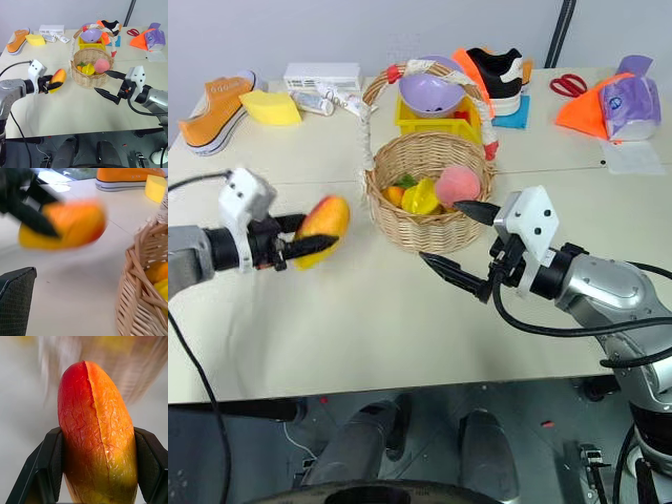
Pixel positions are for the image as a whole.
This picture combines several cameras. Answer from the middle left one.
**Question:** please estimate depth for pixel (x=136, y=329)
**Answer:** About 19.9 cm.

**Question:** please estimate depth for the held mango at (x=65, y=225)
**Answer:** About 23.4 cm.

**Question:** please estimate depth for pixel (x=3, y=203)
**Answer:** About 22.9 cm.

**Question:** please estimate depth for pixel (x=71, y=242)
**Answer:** About 24.3 cm.

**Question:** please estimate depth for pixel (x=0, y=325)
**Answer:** About 6.5 cm.

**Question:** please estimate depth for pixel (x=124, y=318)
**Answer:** About 22.1 cm.

